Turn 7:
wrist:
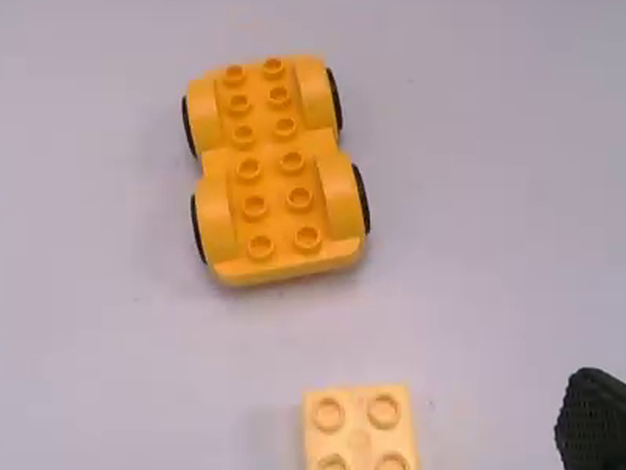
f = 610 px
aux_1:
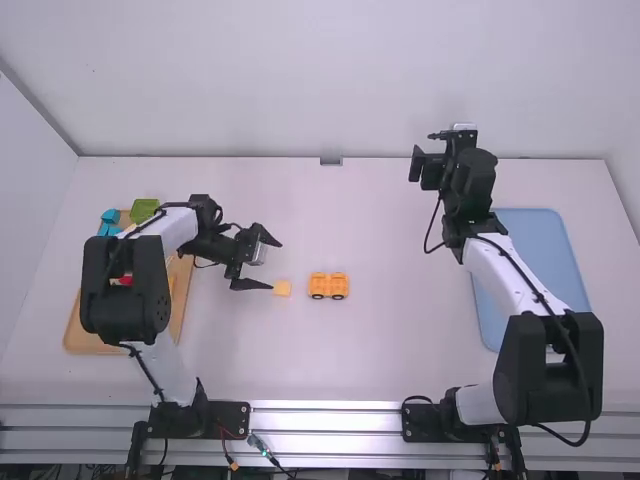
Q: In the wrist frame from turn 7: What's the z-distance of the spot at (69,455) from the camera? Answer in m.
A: About 0.206 m
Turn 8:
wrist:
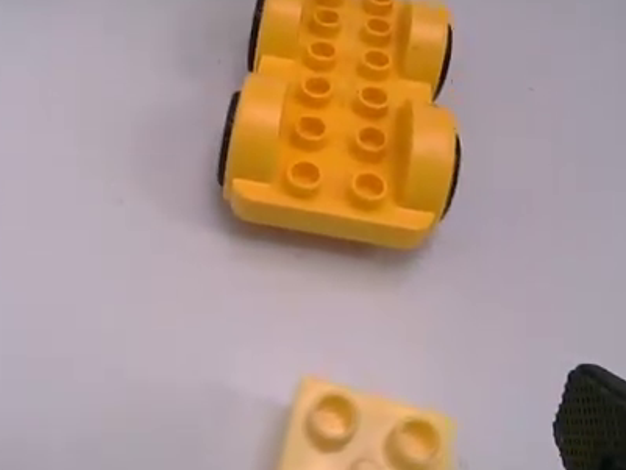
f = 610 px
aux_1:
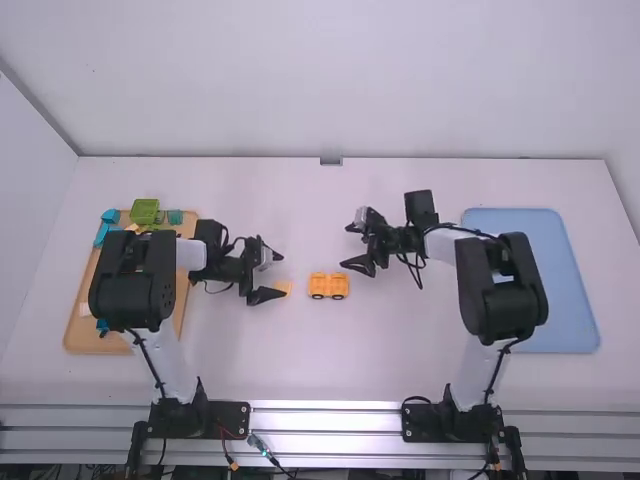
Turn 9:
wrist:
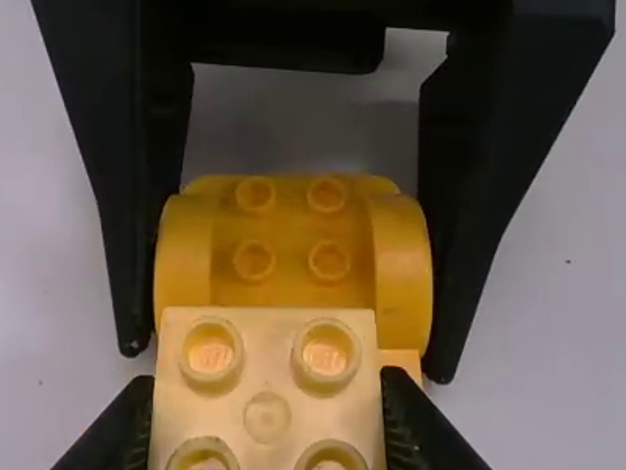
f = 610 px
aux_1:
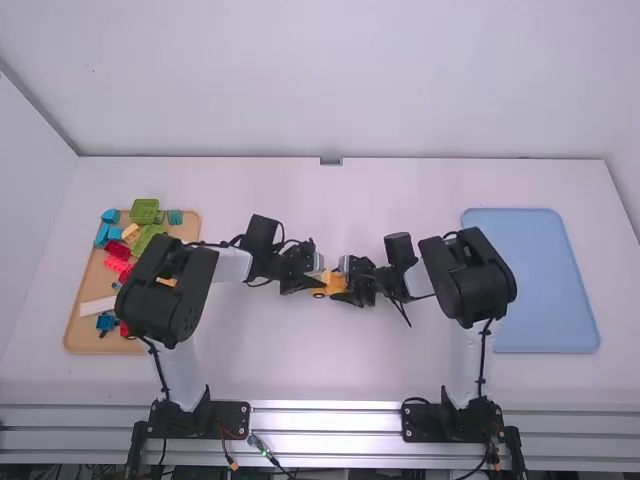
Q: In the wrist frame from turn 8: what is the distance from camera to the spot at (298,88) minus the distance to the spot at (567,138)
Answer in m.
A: About -0.036 m
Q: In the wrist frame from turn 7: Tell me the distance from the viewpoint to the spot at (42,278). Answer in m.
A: About 0.236 m
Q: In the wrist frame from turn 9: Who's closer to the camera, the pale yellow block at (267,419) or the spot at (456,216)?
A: The pale yellow block at (267,419)
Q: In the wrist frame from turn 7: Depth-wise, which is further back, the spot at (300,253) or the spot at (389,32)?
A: The spot at (389,32)
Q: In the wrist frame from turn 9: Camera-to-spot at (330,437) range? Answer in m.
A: About 0.086 m
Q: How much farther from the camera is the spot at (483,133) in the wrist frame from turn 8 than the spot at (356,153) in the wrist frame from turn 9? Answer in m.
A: 0.031 m
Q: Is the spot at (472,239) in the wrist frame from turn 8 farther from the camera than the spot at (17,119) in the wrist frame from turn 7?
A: No
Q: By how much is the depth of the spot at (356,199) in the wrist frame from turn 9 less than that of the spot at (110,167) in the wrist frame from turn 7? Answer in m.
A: 0.122 m
